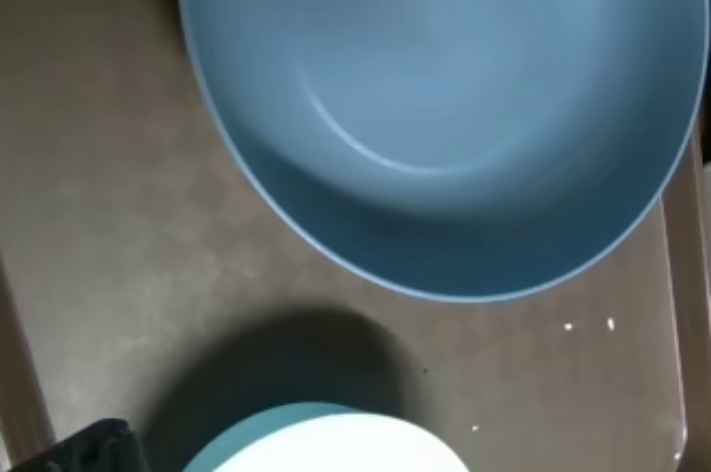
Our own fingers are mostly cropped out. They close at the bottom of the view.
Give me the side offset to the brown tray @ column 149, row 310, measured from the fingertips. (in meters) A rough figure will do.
Left by 0.10 meters
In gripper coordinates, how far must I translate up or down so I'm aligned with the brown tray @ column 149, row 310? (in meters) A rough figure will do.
Down by 0.06 meters
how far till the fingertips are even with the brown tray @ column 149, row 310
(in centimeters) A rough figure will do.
12 centimeters
